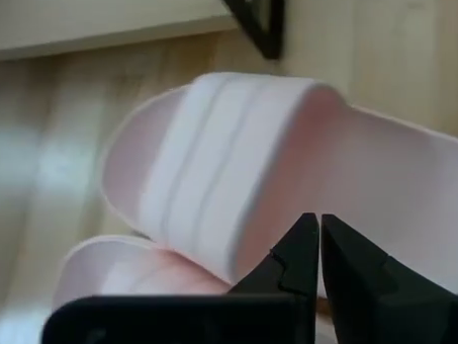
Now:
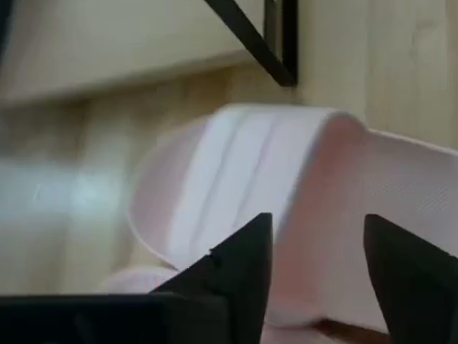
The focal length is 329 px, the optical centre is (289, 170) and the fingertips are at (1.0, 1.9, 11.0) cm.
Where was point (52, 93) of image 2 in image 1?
[21, 50]
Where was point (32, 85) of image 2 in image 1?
out of view
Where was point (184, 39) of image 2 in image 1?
[166, 0]
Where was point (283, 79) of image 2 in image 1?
[268, 50]
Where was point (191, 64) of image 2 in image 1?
[173, 27]
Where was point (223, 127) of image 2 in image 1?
[202, 96]
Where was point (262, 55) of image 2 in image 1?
[247, 22]
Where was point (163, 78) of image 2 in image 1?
[143, 40]
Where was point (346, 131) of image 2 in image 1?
[326, 103]
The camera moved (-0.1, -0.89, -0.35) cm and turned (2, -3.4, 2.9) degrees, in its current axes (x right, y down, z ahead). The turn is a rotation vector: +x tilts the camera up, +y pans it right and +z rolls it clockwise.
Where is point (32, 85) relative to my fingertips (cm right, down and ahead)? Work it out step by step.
Same point in image 1: out of view, so can't triangulate
Depth by eye ≈ 23.8 cm
Right of the camera ≈ -18.9 cm
Down from the camera ≈ -6.2 cm
Offset = (right, down, depth) − fingertips = (-18.9, -6.2, 23.8) − (1.0, 1.9, 11.0) = (-19.9, -8.1, 12.8) cm
Between the fingers? no
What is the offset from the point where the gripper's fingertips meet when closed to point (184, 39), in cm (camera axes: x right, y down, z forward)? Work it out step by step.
Same point in image 1: (166, 0)
Lens distortion: small
Without the rotation = (166, 0) rotated by (-2, 3.4, -2.9) degrees = (182, 23)
Shift in y = 23 − 39 = -16 px
Pixels from centre = 23 − 170 = -147 px
Depth = (focal length × move down − pixels from centre × move ahead) / shift = (329 × (-0.89) − (-147) × (-0.35)) / (-16) = (-292.81 − 51.45) / (-16) = -344.26 / (-16) = 21.5 cm
Right of the camera = (x − centre x) × depth / focal length = (184 − 289) × 21.5 / 329 = -6.9 cm
Down from the camera = (y − centre y) × depth / focal length = (39 − 170) × 21.5 / 329 = -8.6 cm
Offset = (right, down, depth) − fingertips = (-6.9, -8.6, 21.5) − (1.0, 1.9, 11.0) = (-7.9, -10.5, 10.5) cm
Between the fingers? no
